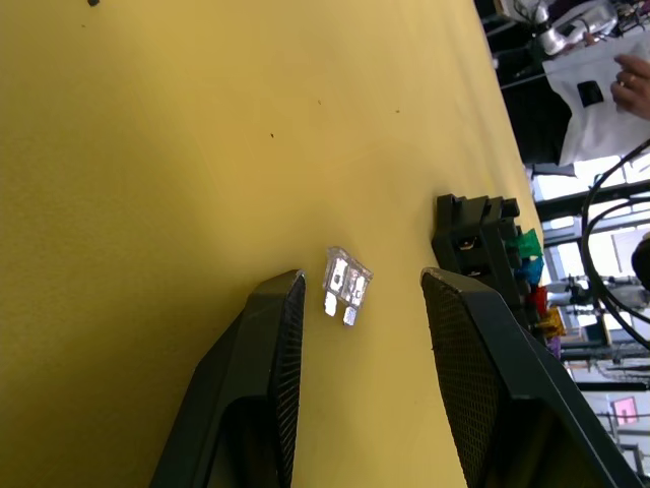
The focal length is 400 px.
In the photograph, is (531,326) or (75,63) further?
(531,326)

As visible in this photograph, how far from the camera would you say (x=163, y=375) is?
6.9 centimetres

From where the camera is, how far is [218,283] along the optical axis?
0.082 meters

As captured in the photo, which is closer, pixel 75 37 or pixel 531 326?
pixel 75 37

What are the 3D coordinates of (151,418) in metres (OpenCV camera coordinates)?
(-0.029, 0.030, 0.066)

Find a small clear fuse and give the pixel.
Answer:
(347, 285)

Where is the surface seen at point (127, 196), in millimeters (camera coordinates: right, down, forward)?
(-35, -8, 70)

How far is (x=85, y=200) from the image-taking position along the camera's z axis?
6.5 centimetres

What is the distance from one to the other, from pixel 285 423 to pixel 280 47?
10.0cm

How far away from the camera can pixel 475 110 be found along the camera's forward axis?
0.350 metres

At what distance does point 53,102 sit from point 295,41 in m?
0.079

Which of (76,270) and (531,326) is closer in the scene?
(76,270)

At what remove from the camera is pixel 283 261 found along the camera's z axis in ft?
0.327

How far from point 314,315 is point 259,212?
3.0 centimetres

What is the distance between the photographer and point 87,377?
0.061 metres

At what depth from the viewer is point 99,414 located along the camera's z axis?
61 millimetres

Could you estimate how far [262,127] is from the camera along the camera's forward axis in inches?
4.03
